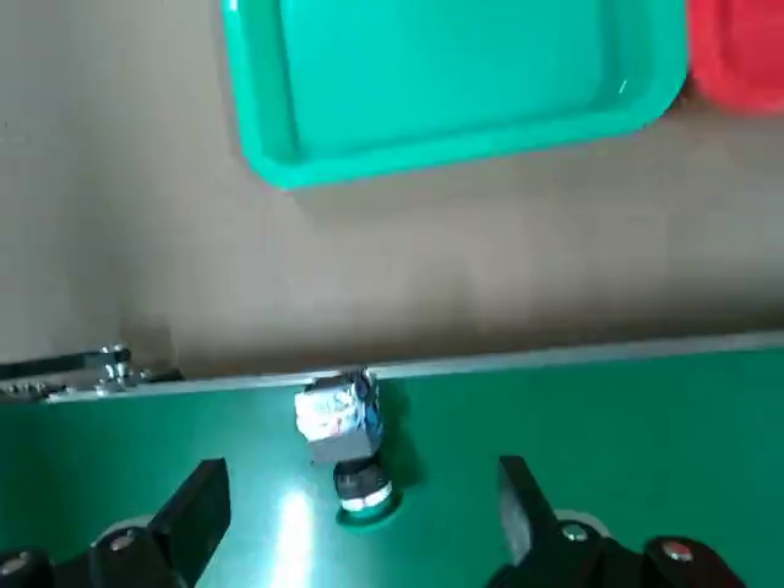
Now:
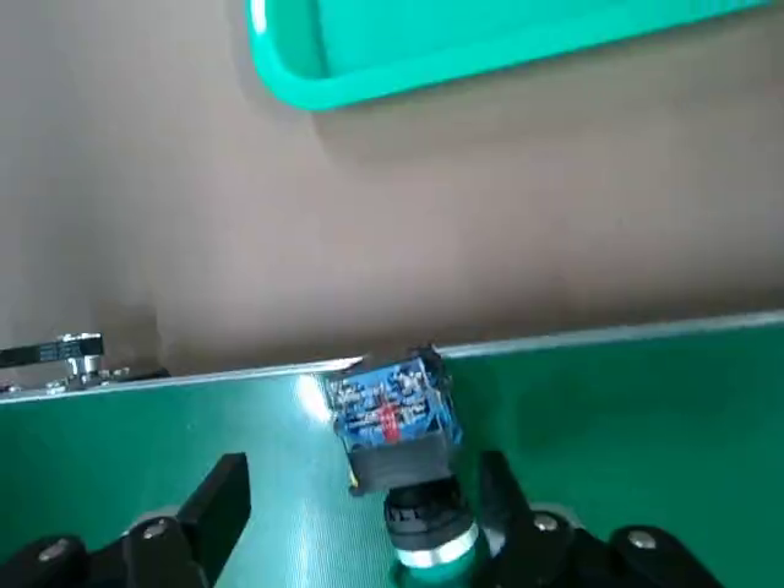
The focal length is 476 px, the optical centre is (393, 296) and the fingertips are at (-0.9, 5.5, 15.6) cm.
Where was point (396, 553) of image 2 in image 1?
[340, 501]
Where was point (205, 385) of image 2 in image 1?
[209, 392]
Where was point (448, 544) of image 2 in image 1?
[372, 495]
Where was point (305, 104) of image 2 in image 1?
[285, 184]
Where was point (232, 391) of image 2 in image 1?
[229, 397]
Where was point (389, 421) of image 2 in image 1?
[333, 422]
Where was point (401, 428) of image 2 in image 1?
[340, 427]
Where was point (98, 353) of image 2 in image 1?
[127, 359]
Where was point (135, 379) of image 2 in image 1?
[157, 380]
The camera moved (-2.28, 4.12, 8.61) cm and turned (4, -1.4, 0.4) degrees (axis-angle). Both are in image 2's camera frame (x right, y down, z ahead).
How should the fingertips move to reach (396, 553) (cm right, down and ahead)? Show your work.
In image 1: (340, 501)
Lens distortion: small
Corrected for the turn = (340, 501) rotated by (-4, 1.4, -0.4) degrees = (352, 541)
Shift in x = 352 − 396 = -44 px
Pixels from centre = 352 − 393 = -41 px
Depth = (focal length × move right − pixels from centre × move ahead) / shift = (476 × (-2.28) − (-41) × 8.61) / (-44) = (-1085.28 − (-353.01)) / (-44) = -732.27 / (-44) = 16.6 cm
Right of the camera = (x − centre x) × depth / focal length = (396 − 393) × 16.6 / 476 = 0.1 cm
Down from the camera = (y − centre y) × depth / focal length = (553 − 296) × 16.6 / 476 = 9.0 cm
Offset = (right, down, depth) − fingertips = (0.1, 9.0, 16.6) − (-0.9, 5.5, 15.6) = (1.0, 3.5, 1.0) cm
If I closed now, would that point be between the fingertips? no
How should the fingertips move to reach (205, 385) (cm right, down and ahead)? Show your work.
In image 1: (209, 392)
Lens distortion: small
Corrected for the turn = (209, 392) rotated by (-4, 1.4, -0.4) degrees = (220, 427)
Shift in y = 427 − 385 = 42 px
Pixels from centre = 427 − 296 = 131 px
Depth = (focal length × move down − pixels from centre × move ahead) / shift = (476 × 4.12 − 131 × 8.61) / 42 = (1961.12 − 1127.91) / 42 = 833.21 / 42 = 19.8 cm
Right of the camera = (x − centre x) × depth / focal length = (205 − 393) × 19.8 / 476 = -7.8 cm
Down from the camera = (y − centre y) × depth / focal length = (385 − 296) × 19.8 / 476 = 3.7 cm
Offset = (right, down, depth) − fingertips = (-7.8, 3.7, 19.8) − (-0.9, 5.5, 15.6) = (-6.9, -1.8, 4.2) cm
If I closed now, would that point be between the fingertips? no
